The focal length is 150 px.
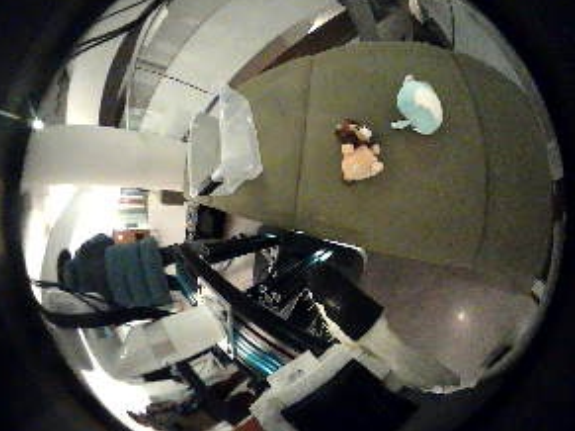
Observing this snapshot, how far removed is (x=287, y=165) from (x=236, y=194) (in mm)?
298

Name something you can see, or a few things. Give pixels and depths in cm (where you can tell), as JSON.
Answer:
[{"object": "clear plastic container", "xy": [218, 145]}, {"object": "plush animal", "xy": [358, 153], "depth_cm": 29.3}, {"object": "blue toy", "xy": [419, 105]}]

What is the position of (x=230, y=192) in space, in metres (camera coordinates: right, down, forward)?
(-0.261, -0.101, 0.648)

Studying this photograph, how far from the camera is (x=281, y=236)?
0.632 meters

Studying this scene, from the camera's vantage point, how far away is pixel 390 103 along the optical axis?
0.288 m

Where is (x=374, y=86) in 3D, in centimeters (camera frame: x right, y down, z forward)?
(25.9, -38.6, 30.2)

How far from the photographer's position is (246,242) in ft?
1.620

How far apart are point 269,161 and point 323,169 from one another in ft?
0.711

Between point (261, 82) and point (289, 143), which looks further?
point (261, 82)

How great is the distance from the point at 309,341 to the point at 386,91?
623 millimetres

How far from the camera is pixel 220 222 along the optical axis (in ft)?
4.896

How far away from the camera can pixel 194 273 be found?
1.130 feet

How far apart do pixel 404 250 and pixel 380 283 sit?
0.544m

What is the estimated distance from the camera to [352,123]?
30.1cm

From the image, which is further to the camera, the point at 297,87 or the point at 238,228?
the point at 238,228

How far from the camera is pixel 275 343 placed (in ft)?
0.661

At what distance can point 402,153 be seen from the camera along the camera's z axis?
294mm

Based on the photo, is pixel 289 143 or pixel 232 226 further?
pixel 232 226
